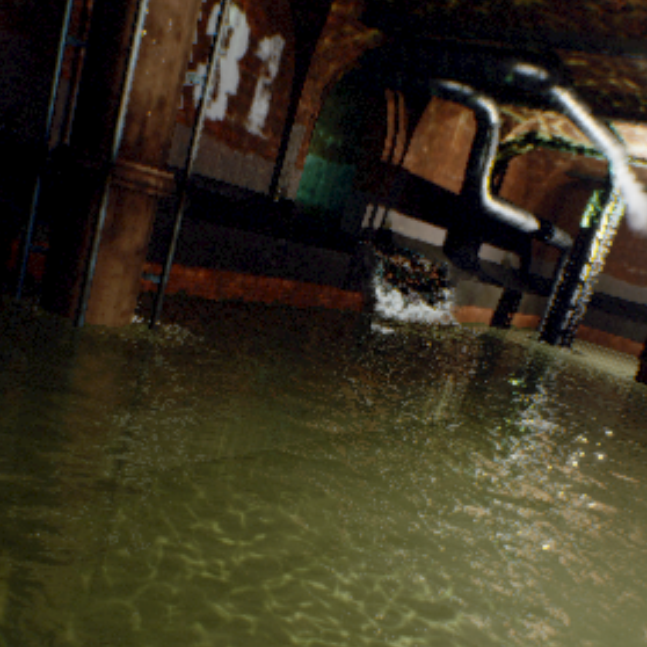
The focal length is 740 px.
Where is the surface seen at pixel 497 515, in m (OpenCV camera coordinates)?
(4.28, 4.88, 18.25)

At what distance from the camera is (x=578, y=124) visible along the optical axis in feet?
59.4

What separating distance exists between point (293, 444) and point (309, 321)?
112 inches

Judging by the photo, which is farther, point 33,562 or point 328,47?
point 328,47

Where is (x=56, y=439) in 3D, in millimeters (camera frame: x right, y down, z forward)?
(-2884, 1279, 7737)

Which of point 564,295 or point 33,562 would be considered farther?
point 564,295

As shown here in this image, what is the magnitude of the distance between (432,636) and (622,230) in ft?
78.7

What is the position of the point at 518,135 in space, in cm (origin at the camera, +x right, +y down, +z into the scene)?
(573, -541, 2346)

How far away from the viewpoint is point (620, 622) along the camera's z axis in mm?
13992

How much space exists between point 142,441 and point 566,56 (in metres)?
11.2

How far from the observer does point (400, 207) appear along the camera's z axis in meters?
21.4

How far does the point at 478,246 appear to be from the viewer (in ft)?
88.2

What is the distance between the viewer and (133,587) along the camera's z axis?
9.96 meters

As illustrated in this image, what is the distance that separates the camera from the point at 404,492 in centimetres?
1746

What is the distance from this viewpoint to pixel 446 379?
22.2 m

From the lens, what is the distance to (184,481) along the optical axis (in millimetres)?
12869

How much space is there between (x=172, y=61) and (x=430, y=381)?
14.8 m

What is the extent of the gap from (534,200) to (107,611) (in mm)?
23692

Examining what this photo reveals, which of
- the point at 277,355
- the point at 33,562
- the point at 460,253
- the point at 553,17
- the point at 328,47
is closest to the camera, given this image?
the point at 33,562

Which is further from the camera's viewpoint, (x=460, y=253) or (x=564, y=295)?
(x=460, y=253)

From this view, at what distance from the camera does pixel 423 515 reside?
16.7 meters

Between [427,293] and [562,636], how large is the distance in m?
8.97

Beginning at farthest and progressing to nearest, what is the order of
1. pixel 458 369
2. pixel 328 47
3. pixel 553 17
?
pixel 458 369 > pixel 328 47 > pixel 553 17
